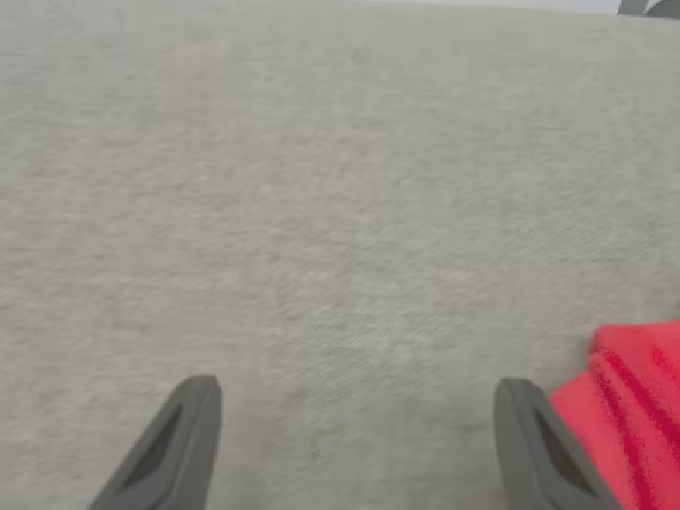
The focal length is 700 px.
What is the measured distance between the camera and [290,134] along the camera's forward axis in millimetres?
220

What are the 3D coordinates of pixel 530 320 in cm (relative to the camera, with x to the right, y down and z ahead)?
(4.8, 1.7, 17.5)

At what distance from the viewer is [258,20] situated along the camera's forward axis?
0.889 ft

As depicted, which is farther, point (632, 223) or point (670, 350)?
point (632, 223)

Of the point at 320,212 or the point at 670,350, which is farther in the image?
the point at 320,212

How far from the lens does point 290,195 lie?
200mm

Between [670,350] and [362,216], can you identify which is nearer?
[670,350]

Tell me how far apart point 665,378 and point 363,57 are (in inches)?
6.50

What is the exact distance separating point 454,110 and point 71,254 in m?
0.131

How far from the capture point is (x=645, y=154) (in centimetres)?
22.8

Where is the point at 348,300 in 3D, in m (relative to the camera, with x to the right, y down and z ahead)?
(0.002, 0.012, 0.175)

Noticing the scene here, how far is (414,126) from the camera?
0.228 m

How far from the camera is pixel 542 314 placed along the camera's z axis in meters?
0.177

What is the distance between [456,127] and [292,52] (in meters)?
0.070

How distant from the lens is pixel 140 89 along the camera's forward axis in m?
0.232

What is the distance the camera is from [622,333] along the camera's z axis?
147 mm

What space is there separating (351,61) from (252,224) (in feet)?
0.306

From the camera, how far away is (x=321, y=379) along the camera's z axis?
0.159m

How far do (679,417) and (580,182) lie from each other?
0.339 ft

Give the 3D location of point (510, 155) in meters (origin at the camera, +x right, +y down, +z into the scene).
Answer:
(0.054, -0.031, 0.221)

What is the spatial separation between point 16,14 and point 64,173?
4.13 inches
